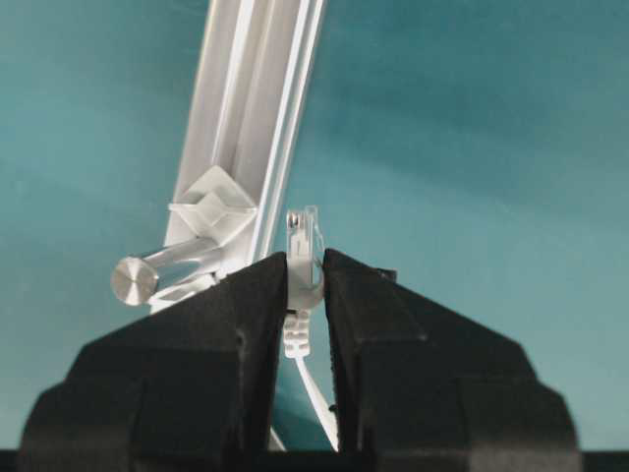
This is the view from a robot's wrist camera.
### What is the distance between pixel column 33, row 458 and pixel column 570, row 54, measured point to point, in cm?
Straight line: 20.0 cm.

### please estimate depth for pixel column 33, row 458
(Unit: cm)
About 6.6 cm from the camera.

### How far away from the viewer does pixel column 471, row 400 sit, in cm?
It's about 7.3 cm away.

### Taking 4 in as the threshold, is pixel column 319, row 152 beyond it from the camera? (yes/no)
yes

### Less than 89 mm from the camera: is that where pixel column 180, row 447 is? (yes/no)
yes

